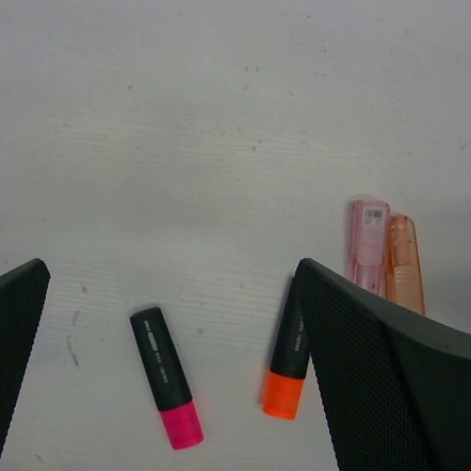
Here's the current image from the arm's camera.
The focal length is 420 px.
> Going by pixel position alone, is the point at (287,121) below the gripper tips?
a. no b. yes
a
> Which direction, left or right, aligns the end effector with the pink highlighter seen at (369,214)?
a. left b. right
b
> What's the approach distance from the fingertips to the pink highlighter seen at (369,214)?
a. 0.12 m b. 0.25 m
a
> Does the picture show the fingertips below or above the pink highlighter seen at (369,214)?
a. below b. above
a
